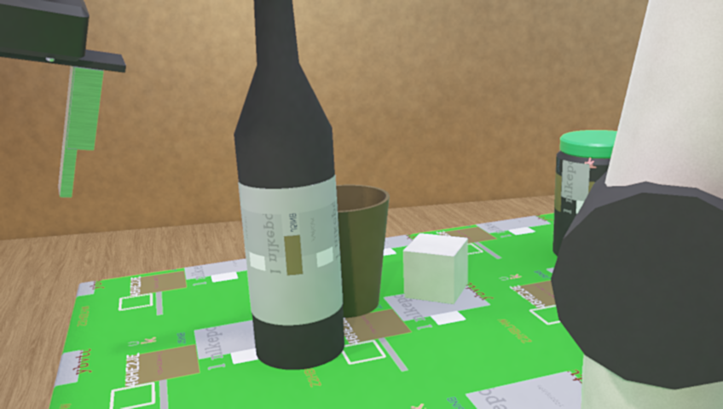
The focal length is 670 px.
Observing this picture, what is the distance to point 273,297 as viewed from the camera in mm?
515

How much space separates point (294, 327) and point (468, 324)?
6.50 inches

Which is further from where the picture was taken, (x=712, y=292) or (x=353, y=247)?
(x=353, y=247)

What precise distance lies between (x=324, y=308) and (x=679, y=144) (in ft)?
1.08

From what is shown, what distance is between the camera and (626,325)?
265 mm

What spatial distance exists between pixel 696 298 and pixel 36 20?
394 millimetres

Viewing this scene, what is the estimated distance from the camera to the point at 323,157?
1.631ft

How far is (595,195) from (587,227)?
0.119 ft

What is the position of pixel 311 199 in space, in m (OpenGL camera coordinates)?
(-0.037, 0.004, -0.496)

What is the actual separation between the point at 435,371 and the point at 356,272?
0.401 ft

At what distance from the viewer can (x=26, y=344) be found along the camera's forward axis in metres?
2.58

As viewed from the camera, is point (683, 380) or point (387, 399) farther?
point (387, 399)

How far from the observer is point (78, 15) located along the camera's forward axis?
421 millimetres

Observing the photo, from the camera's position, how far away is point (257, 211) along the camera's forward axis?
49.8 cm

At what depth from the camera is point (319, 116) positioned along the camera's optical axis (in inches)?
19.52

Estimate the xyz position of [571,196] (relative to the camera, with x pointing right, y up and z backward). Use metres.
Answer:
(0.217, 0.008, -0.686)

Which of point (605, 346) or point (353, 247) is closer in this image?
point (605, 346)

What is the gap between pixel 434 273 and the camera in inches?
24.83

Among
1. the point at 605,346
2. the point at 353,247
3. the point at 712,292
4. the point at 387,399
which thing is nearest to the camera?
the point at 712,292

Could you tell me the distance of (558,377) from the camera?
19.79 inches

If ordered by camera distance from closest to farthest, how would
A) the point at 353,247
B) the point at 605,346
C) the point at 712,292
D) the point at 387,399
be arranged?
the point at 712,292 < the point at 605,346 < the point at 387,399 < the point at 353,247

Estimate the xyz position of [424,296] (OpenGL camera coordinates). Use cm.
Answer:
(6.0, -8.8, -64.2)

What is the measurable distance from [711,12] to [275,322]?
0.38 meters
